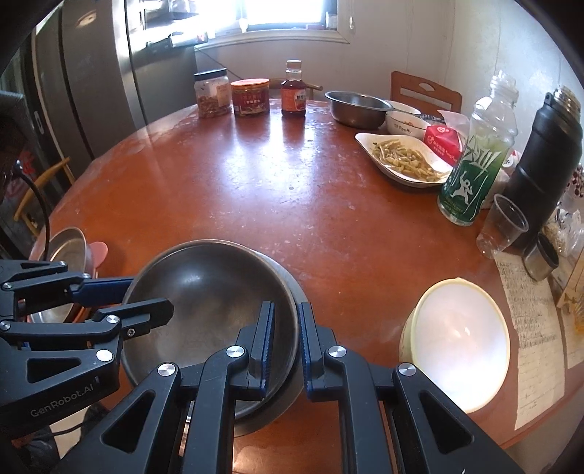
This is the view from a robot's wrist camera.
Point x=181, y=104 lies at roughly 99 centimetres from the camera.
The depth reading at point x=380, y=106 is 45 centimetres.
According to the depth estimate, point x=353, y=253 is 23 centimetres from the camera.
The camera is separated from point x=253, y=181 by 31 centimetres.
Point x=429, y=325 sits 16 centimetres from the camera.
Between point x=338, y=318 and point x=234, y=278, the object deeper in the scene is point x=338, y=318.
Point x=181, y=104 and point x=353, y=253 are 132 centimetres apart.
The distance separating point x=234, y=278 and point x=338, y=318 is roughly 10 centimetres.
